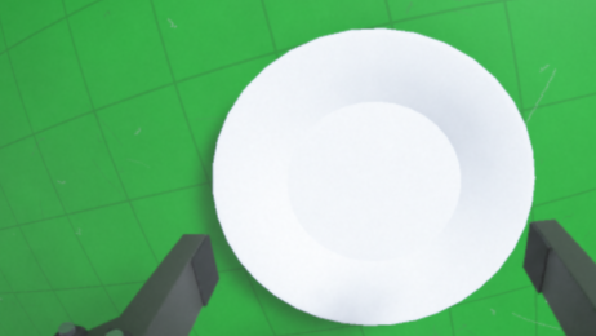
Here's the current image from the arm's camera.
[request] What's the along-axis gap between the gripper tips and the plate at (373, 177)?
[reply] About 69 millimetres
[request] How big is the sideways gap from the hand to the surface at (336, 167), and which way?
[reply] 15 millimetres to the left
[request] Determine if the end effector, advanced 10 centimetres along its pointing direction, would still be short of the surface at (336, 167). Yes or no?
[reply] No
